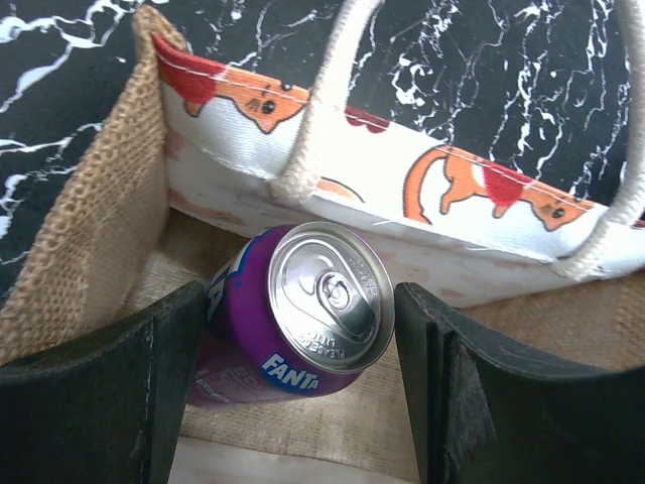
Query: open gripper how much for the purple Fanta can?
(A) 64 mm (B) 35 mm
Result: A
Query: How far is the purple Fanta can from where the picture was taken?
(A) 240 mm (B) 466 mm (C) 124 mm
Result: C
Query: Depth of the bag at <318, 431> from the viewer?
(A) 241 mm (B) 138 mm (C) 79 mm
Result: A
